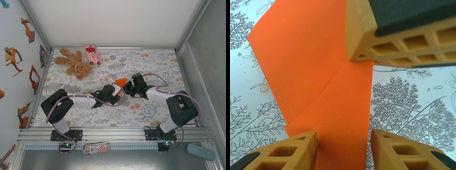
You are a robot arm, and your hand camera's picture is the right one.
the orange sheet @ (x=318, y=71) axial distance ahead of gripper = 4 centimetres.
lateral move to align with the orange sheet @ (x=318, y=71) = Left 2 centimetres.
